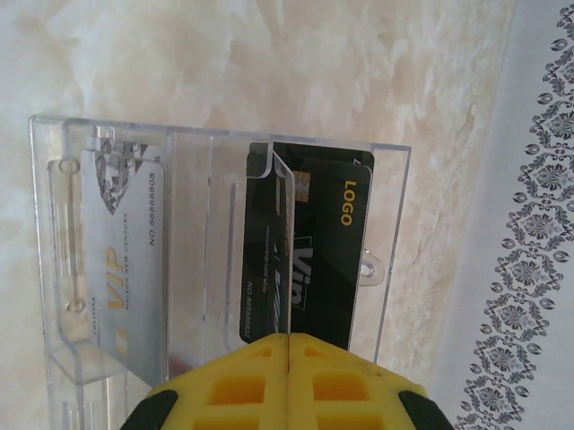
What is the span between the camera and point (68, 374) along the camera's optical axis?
0.521ft

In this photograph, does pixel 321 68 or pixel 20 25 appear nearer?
pixel 20 25

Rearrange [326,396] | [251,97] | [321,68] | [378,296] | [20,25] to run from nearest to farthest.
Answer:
1. [326,396]
2. [20,25]
3. [251,97]
4. [321,68]
5. [378,296]

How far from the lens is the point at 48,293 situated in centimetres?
14.6

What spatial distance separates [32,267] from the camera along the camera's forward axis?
14.0 cm

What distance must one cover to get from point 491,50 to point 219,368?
1.462 feet

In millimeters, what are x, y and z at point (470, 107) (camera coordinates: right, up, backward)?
(198, 121, -378)

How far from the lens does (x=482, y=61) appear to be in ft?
1.223

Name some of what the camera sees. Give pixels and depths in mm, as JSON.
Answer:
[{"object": "black card", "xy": [314, 251], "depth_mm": 128}, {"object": "silver card", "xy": [126, 243], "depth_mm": 128}]

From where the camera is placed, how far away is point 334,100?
235mm

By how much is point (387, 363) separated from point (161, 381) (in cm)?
31.0

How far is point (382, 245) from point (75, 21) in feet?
0.877

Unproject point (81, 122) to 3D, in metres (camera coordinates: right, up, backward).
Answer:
(-0.083, 0.039, -0.140)

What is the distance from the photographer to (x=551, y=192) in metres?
0.411

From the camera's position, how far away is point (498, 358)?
458 mm

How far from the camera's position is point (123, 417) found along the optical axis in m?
0.183

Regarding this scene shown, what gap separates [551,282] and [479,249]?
0.278 ft

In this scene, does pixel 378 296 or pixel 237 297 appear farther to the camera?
pixel 378 296
